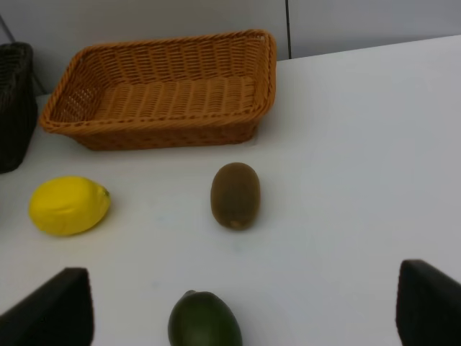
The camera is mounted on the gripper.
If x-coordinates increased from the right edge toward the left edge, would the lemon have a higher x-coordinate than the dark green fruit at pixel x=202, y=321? yes
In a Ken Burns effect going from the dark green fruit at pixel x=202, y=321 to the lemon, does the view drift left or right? left
